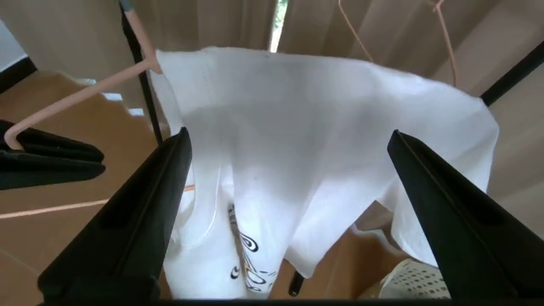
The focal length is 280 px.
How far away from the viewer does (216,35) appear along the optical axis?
0.779 meters

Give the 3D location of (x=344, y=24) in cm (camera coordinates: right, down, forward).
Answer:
(17.4, -29.3, 62.2)

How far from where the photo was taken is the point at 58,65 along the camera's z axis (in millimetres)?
1167

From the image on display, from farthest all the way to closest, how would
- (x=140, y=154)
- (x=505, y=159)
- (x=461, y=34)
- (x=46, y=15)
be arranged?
(x=140, y=154) → (x=46, y=15) → (x=505, y=159) → (x=461, y=34)

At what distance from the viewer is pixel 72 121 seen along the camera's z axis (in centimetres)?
134.9

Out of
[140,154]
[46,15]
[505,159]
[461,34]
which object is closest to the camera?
[461,34]

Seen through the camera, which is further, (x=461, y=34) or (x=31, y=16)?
(x=31, y=16)

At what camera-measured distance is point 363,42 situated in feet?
2.095

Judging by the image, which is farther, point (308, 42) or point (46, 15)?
point (46, 15)

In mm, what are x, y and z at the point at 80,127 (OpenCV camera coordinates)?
(-925, -120, 1334)

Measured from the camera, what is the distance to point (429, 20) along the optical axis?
54.3cm

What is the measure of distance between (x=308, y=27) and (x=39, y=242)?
4.052ft

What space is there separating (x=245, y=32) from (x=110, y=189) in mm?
928

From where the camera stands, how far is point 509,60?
1.698 ft

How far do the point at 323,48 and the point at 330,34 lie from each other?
0.046 meters

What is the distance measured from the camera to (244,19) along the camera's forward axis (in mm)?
708

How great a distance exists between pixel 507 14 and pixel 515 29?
3.1 cm

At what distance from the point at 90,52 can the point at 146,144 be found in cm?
47.2

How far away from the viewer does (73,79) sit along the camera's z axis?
1230 millimetres

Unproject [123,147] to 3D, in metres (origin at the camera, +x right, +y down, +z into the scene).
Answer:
(-0.708, -0.024, 1.331)

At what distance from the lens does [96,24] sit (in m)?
0.896

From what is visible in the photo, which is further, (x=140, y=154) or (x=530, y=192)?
(x=140, y=154)

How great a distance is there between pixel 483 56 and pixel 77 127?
5.181ft
